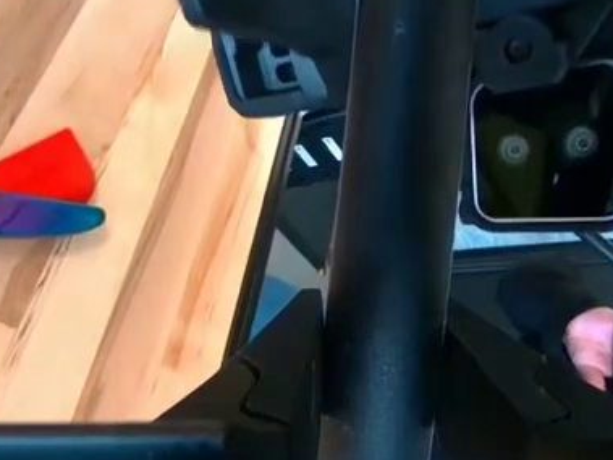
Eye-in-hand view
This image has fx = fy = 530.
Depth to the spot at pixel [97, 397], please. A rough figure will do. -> about 27 centimetres
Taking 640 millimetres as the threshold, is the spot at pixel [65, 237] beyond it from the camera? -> no
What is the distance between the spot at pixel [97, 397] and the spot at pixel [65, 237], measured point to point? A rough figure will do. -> about 8 centimetres
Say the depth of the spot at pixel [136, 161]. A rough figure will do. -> about 31 centimetres
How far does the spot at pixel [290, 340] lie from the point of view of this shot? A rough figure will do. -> about 8 centimetres
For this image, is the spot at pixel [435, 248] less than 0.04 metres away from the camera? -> no
